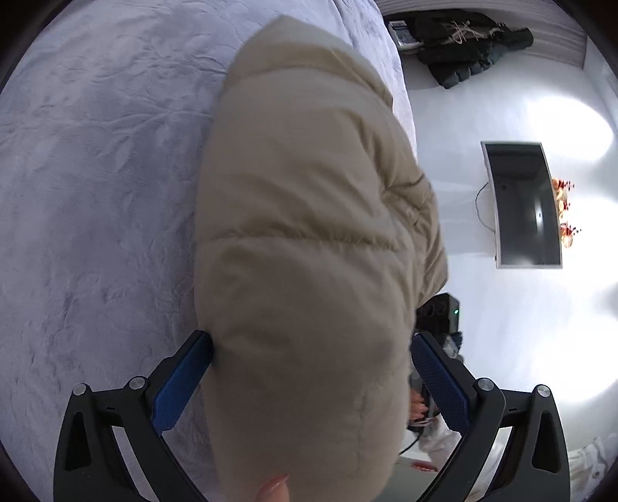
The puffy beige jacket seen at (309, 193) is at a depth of 9.9 cm.
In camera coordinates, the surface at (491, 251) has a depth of 107.4 cm.
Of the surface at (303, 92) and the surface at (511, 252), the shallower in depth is the surface at (303, 92).
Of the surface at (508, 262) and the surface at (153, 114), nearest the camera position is the surface at (153, 114).
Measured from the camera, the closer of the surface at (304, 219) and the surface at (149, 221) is the surface at (304, 219).
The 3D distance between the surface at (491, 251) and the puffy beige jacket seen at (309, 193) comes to 141.1 cm.
